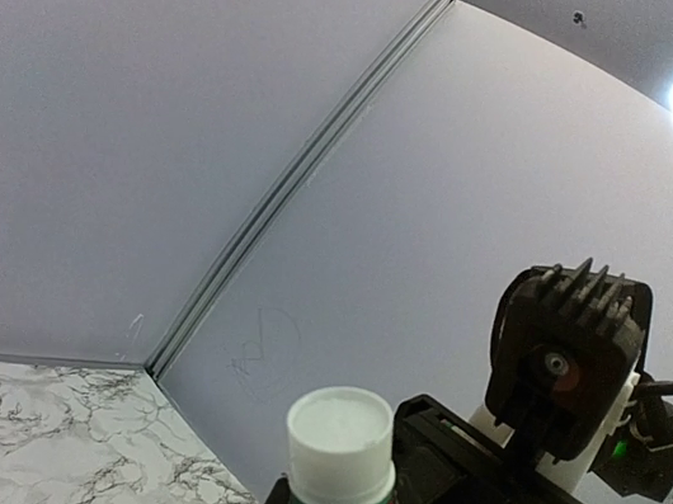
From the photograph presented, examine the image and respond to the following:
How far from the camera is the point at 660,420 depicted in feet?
0.60

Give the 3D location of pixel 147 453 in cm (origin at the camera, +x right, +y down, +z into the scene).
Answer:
(-26.0, 27.4, 50.5)

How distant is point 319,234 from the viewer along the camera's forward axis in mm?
729

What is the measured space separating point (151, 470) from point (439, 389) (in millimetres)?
424

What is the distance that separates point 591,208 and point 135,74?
2.175 feet

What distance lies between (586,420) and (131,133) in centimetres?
53.7

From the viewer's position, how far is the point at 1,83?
1.033 feet

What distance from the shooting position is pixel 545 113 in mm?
650

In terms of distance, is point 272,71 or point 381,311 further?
point 381,311

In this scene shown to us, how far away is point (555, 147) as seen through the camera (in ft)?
2.07

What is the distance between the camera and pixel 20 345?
48.6cm

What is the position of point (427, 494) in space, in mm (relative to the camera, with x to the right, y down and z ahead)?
(30, 80, 125)

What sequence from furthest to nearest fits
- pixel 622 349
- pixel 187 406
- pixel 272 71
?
pixel 187 406, pixel 272 71, pixel 622 349

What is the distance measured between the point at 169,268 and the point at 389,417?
665mm

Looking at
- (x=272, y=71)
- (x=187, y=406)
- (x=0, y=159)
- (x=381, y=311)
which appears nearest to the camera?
(x=0, y=159)

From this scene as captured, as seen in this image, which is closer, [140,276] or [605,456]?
[605,456]

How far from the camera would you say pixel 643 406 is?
0.609 feet

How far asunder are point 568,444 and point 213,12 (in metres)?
0.55

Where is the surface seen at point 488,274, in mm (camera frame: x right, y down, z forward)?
(229, 33, 620)

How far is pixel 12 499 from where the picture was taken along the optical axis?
0.926ft

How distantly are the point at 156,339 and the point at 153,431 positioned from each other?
21.0 centimetres

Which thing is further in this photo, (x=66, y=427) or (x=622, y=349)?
(x=66, y=427)

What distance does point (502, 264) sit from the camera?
616 mm
